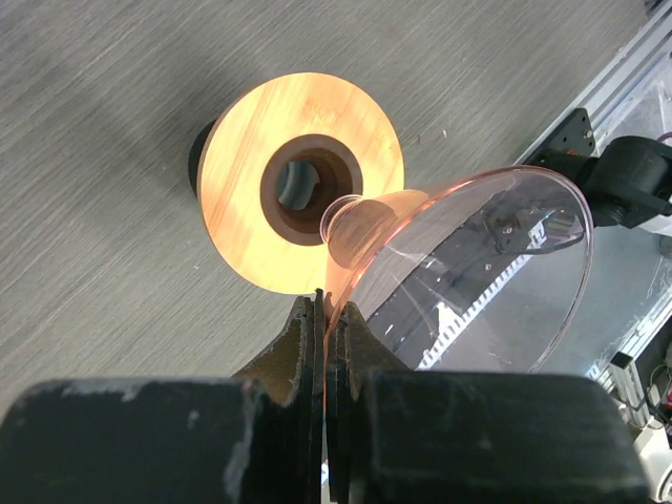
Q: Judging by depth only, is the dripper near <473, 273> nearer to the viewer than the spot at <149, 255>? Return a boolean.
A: true
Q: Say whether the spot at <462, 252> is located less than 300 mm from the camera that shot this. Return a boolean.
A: true
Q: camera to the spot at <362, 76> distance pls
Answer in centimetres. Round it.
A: Depth: 37 cm.
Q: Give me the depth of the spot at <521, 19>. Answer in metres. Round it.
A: That's 0.44 m.
